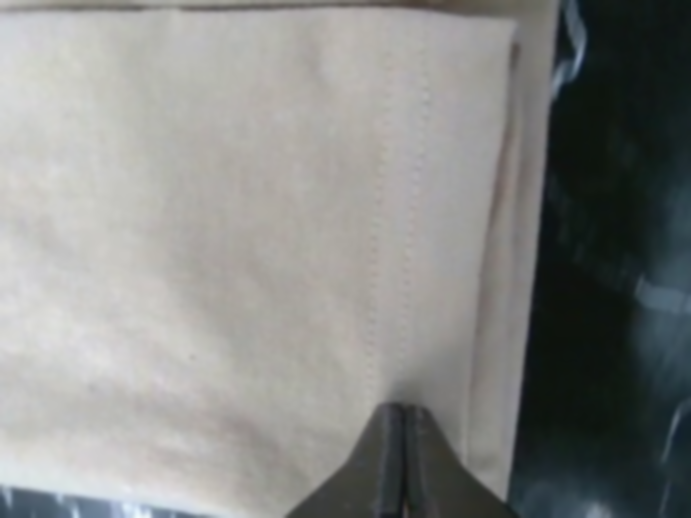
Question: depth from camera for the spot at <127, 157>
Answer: 15.0 cm

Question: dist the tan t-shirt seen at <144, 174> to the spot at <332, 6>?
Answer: 4.9 cm

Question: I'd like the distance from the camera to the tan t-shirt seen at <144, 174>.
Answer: 15.0 cm

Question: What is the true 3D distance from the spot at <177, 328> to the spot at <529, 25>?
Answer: 9.0 cm

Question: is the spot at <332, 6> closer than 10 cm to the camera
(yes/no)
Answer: no

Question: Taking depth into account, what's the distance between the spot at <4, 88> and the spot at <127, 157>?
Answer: 2.8 cm

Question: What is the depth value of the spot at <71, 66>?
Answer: 14.9 cm

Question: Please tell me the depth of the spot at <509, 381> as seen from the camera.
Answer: 14.0 cm

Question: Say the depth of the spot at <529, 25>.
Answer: 12.9 cm

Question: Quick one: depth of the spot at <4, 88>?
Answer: 15.3 cm

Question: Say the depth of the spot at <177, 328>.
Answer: 15.3 cm

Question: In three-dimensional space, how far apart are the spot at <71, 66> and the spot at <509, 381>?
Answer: 10.5 cm

